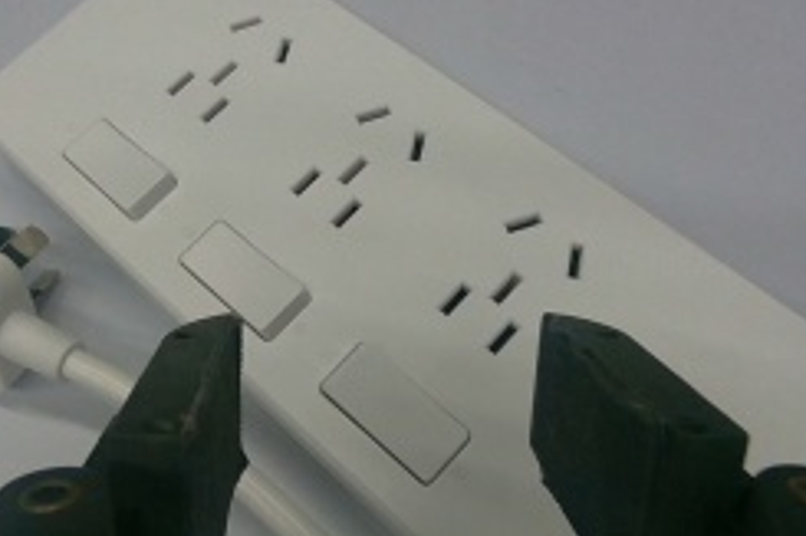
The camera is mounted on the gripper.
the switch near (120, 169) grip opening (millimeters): 13
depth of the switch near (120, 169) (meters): 0.169
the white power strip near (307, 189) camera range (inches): 6.4
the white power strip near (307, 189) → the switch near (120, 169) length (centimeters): 4.5
